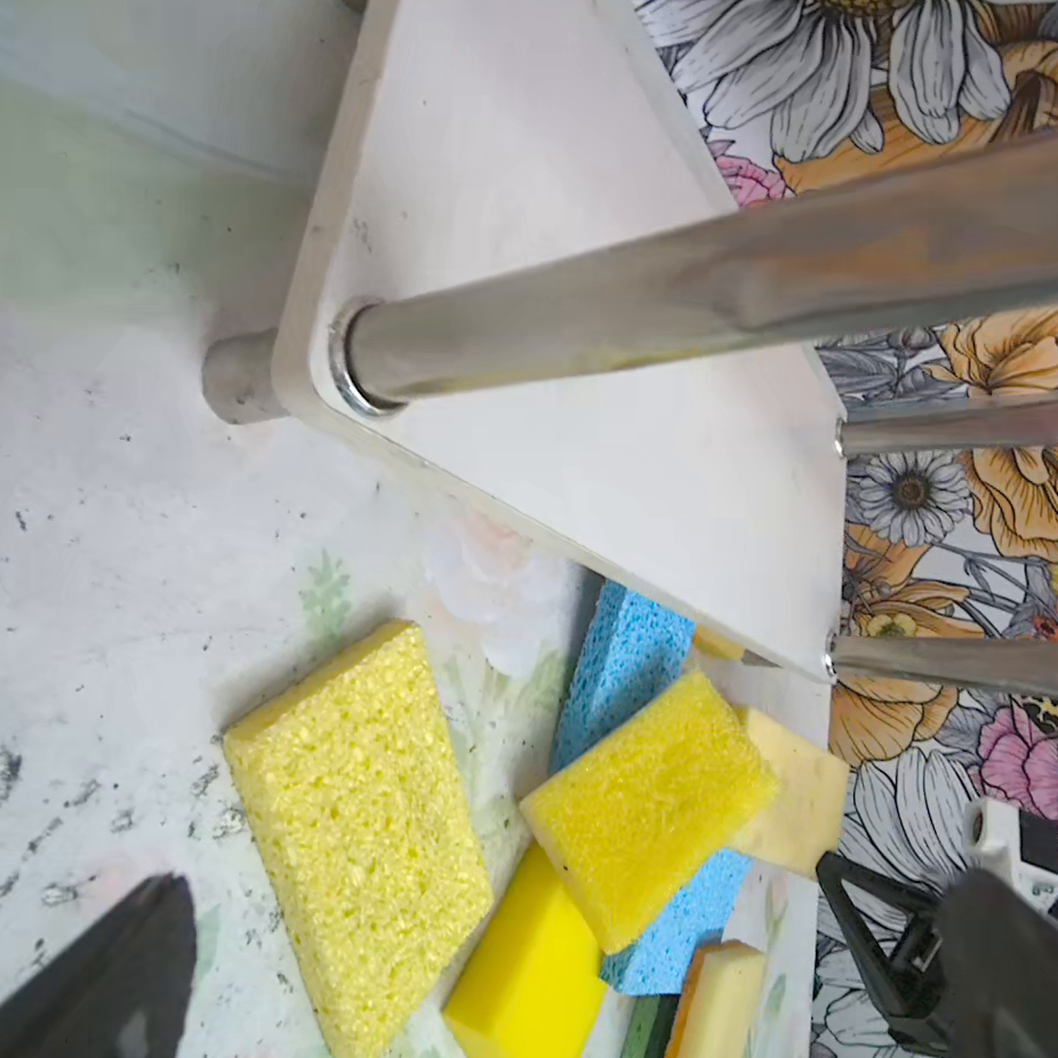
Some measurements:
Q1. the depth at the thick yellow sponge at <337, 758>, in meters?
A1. 0.25m.

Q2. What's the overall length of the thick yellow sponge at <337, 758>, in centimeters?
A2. 12cm.

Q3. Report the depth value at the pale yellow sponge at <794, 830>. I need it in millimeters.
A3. 471mm.

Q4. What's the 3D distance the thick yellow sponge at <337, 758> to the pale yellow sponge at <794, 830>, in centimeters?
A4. 32cm.

